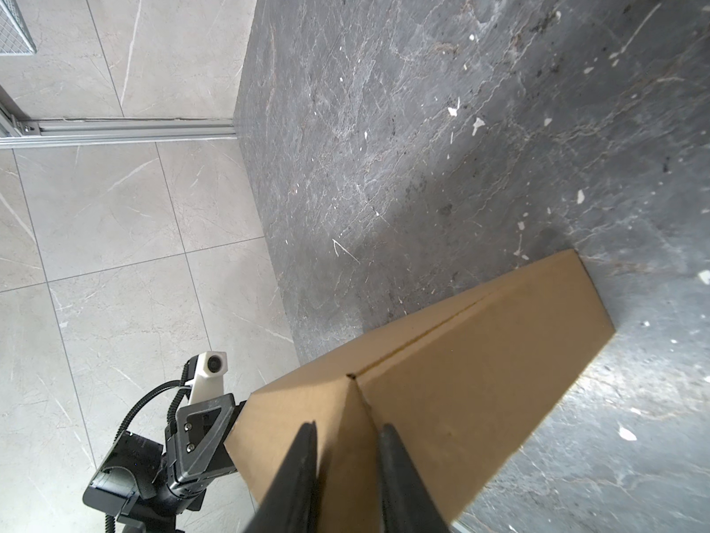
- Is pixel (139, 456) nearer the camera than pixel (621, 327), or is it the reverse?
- In this photo, of pixel (139, 456) and pixel (621, 327), the one closer to the camera is pixel (621, 327).
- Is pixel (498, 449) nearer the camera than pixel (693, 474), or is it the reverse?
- In this photo, of pixel (498, 449) and pixel (693, 474), the one closer to the camera is pixel (498, 449).
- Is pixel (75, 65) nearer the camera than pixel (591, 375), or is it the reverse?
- In this photo, of pixel (75, 65) and pixel (591, 375), the one closer to the camera is pixel (591, 375).
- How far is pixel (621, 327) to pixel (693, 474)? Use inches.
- A string stretched from pixel (621, 327) to pixel (693, 474) would measure 3.0 inches.
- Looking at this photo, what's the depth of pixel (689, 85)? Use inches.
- Pixel (689, 85) lies at roughly 5.1 inches from the camera.
